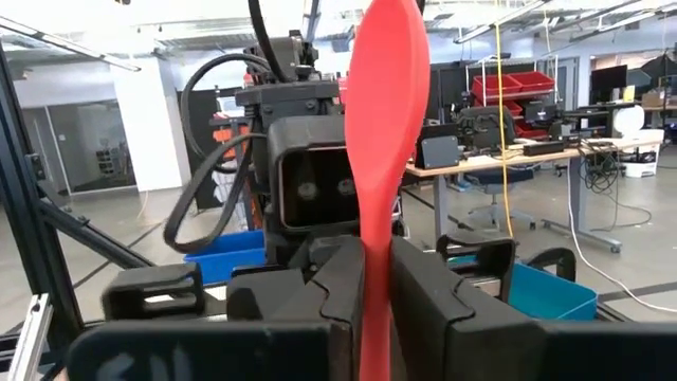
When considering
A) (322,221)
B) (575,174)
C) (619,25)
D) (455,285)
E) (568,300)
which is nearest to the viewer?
(455,285)

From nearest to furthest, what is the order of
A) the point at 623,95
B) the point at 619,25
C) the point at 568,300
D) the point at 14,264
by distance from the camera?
the point at 568,300 < the point at 14,264 < the point at 623,95 < the point at 619,25

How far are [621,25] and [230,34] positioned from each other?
17.652 ft

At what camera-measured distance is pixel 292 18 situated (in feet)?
13.793

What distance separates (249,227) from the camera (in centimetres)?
265.1

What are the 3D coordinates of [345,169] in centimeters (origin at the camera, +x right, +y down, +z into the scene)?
(0.2, -1.1, 17.0)

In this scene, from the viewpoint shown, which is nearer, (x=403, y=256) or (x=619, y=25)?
(x=403, y=256)

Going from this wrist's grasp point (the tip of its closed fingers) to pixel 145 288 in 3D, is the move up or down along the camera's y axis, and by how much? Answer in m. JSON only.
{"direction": "down", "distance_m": 0.019}

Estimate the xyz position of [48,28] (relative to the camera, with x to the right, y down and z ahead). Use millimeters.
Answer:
(-3446, -1929, 3976)

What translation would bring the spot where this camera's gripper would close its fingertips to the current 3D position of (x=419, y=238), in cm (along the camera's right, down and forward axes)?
(66.9, 38.4, 283.6)

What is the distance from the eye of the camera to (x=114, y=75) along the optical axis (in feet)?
15.263

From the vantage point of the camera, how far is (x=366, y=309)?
92 mm

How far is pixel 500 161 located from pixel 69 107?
5.516m

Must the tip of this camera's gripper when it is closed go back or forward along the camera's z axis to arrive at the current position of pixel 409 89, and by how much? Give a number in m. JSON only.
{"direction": "back", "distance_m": 0.022}

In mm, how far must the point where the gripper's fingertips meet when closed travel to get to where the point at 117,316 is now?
106

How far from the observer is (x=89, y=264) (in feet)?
10.487

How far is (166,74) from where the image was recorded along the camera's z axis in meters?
4.817

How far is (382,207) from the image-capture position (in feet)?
0.312

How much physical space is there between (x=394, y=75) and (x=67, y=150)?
6140 mm

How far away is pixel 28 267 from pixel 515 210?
370.3 centimetres

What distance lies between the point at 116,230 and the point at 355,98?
4.481m

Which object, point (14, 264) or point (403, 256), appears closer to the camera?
point (403, 256)

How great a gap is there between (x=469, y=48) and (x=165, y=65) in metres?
4.298

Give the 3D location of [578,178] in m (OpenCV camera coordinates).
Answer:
(1.851, -0.106, 2.636)

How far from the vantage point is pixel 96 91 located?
4701 millimetres

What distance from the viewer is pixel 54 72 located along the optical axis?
455.6 cm

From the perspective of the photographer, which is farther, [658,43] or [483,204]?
[658,43]
